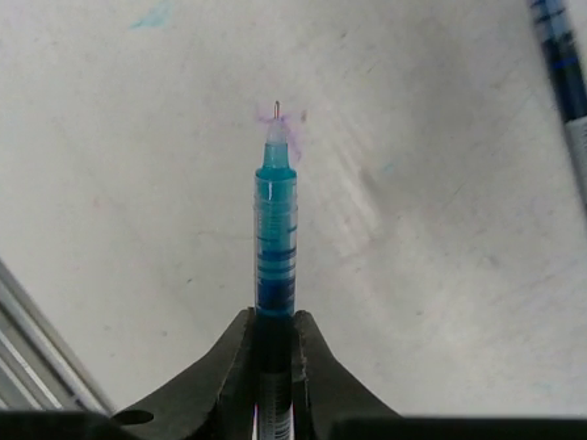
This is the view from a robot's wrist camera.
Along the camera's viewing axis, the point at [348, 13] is 197 mm out.
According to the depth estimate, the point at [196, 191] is 241 mm from the camera.
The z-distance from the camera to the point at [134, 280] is 270 mm.
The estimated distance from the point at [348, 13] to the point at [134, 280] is 167 mm.
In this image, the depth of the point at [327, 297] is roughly 236 mm.
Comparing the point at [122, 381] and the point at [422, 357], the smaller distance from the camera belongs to the point at [422, 357].
